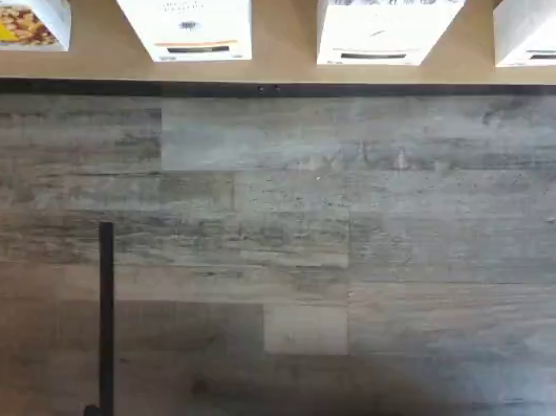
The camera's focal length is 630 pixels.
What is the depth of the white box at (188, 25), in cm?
64.6
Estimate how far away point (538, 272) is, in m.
0.796
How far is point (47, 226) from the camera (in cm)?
84.6
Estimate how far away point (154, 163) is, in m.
0.838
